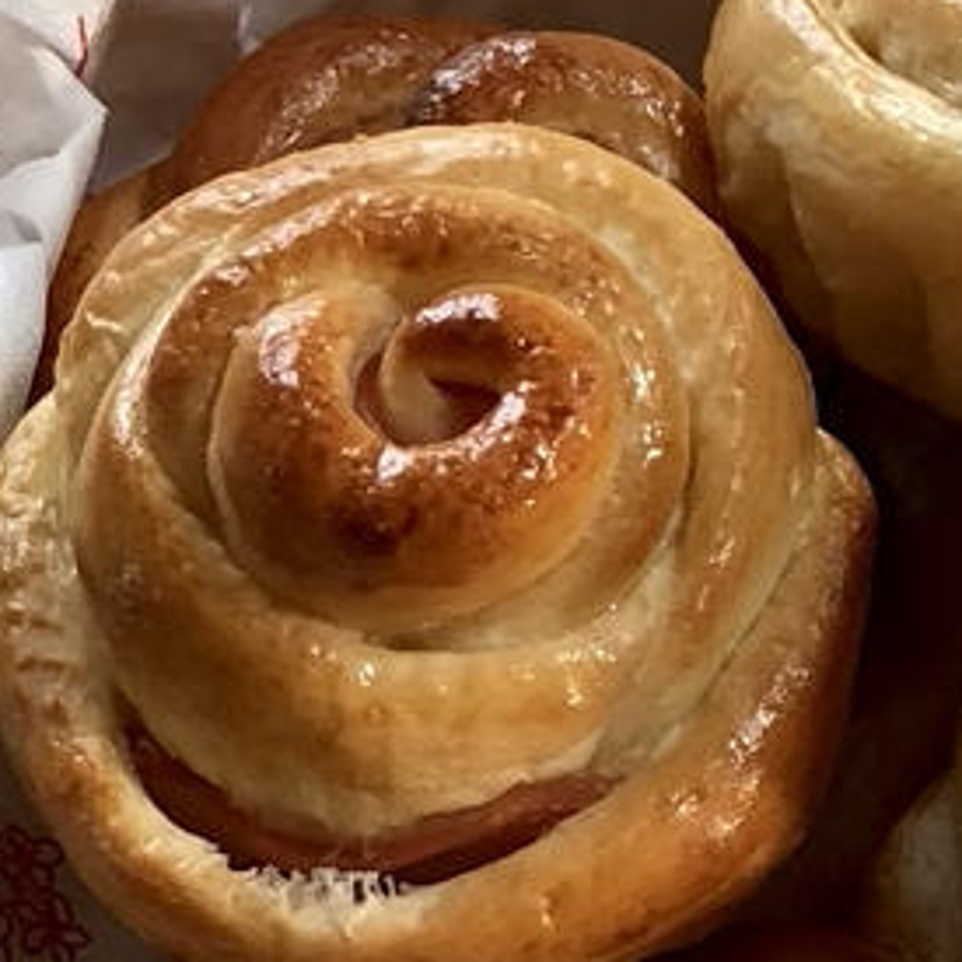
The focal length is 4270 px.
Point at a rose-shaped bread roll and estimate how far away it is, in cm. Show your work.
Location: (421, 575)
Opposite edges: (113, 911), (722, 239)
Size in pixels = √((722 − 113)² + (911 − 239)²) = 907 px
Real size ≈ 9.6 cm
Distance = focal length × real size ÷ size in pixels = 4270 × 9.6 ÷ 907 = 45.2 cm
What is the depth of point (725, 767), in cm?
44.7
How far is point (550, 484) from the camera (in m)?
0.44
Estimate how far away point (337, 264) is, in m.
0.46
